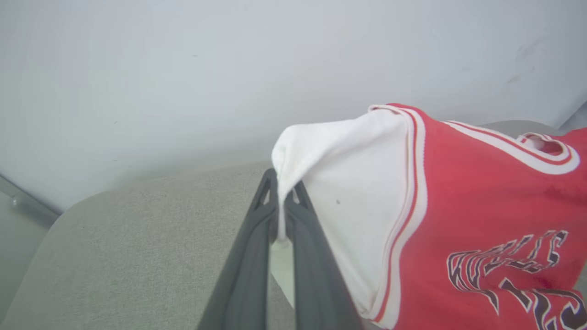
The camera sees pixel (x=56, y=72) at a depth of 40.1 cm.
Comparing pixel (x=158, y=62) and pixel (x=217, y=130), the smaller distance from the camera belongs to pixel (x=158, y=62).
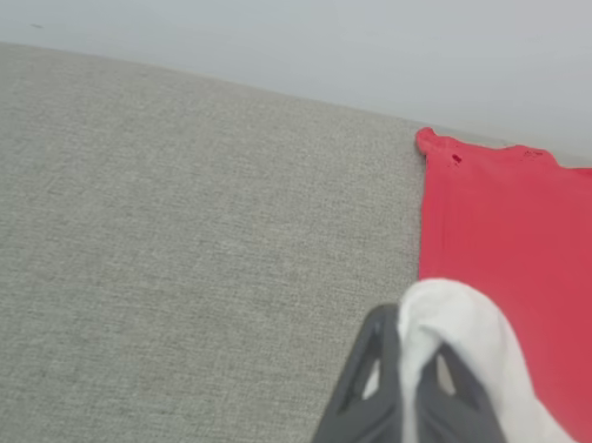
The camera sees pixel (x=251, y=240) at a depth of 29.1 cm.
Comparing pixel (x=436, y=98) and pixel (x=573, y=205), the smaller distance from the camera belongs to pixel (x=573, y=205).
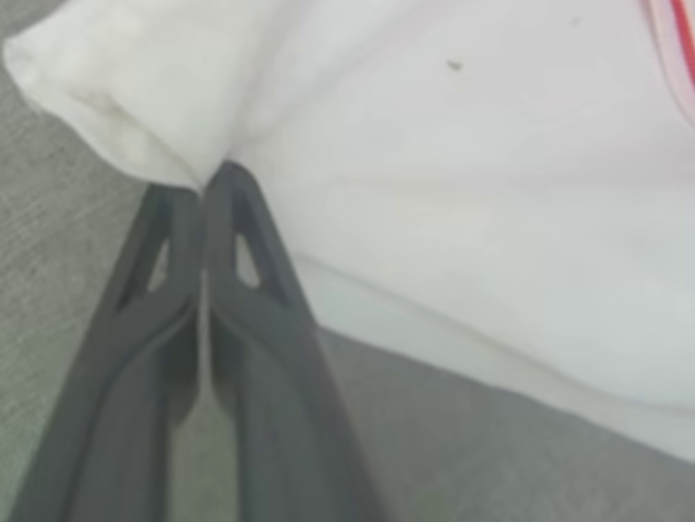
The camera sees pixel (x=445, y=58) at a depth of 14.5 cm.
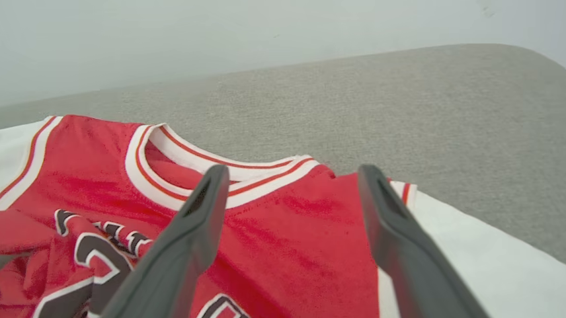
The camera sees pixel (x=139, y=30) at a depth of 56.4 cm.
